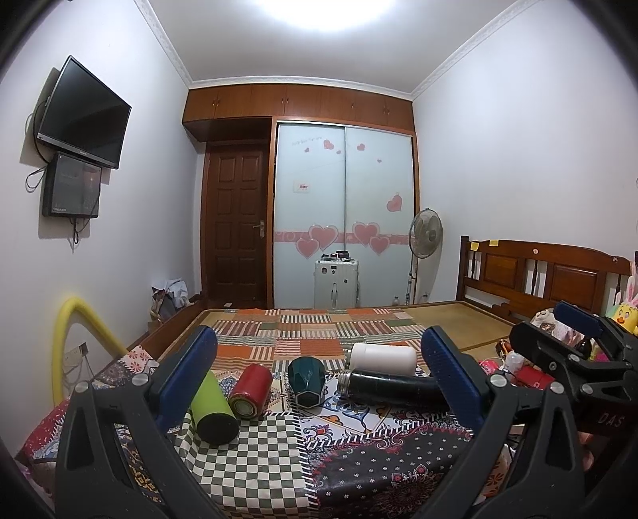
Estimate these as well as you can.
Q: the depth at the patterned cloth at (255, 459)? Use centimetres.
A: 24.4
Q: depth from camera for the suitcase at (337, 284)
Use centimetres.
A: 203.6
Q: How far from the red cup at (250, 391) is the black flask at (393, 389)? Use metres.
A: 0.238
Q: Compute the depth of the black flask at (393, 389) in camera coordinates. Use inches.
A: 14.1
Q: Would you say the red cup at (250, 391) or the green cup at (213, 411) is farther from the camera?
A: red cup
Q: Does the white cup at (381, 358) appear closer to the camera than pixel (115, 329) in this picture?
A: Yes
